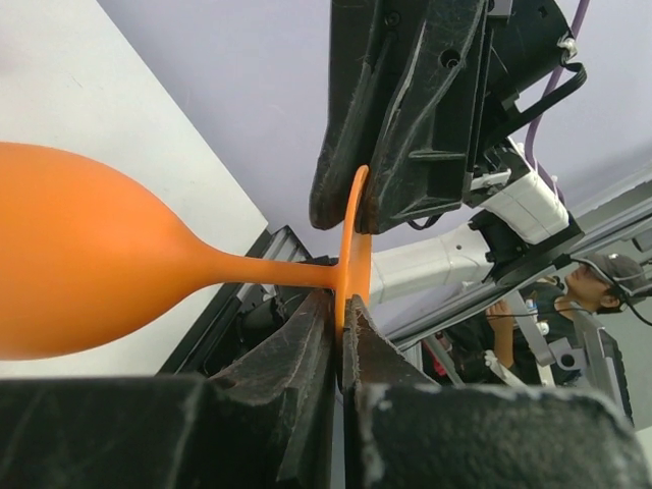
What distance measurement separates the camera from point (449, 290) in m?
0.831

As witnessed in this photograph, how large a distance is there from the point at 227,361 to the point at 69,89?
0.370m

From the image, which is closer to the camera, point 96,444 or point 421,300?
point 96,444

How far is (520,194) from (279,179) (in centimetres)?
48.4

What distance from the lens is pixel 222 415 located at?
0.040m

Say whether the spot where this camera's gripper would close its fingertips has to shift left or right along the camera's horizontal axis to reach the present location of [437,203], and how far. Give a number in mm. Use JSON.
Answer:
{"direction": "right", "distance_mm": 46}

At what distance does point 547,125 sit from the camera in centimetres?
75.0

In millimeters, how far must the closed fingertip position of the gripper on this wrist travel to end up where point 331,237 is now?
706

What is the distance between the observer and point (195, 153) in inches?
27.86

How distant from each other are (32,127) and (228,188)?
0.313 metres

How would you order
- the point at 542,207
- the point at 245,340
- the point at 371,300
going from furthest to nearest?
the point at 245,340
the point at 371,300
the point at 542,207

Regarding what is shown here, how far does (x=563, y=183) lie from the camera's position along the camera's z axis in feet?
2.611

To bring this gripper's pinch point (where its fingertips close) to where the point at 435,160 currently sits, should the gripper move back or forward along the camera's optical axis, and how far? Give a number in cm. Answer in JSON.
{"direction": "forward", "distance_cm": 4.7}

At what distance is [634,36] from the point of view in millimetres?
676

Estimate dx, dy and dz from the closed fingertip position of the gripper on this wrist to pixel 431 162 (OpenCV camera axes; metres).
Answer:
(0.043, -0.055, 0.048)

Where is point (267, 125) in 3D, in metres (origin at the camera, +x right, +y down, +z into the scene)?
(-0.100, -0.206, 0.776)

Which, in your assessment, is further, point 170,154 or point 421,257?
point 170,154

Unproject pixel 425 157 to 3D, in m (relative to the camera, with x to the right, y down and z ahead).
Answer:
(0.044, -0.038, 0.191)

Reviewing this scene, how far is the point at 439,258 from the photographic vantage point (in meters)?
0.526

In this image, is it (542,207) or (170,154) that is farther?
(170,154)

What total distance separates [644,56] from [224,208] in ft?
2.373

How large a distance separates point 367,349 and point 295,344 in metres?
0.016

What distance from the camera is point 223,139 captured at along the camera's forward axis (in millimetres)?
795

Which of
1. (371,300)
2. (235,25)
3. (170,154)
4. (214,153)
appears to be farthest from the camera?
(214,153)

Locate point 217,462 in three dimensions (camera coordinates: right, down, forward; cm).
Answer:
(-1.0, 1.9, 4.0)

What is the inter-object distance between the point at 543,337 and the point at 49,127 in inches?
32.06

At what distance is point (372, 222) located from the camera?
0.505ft
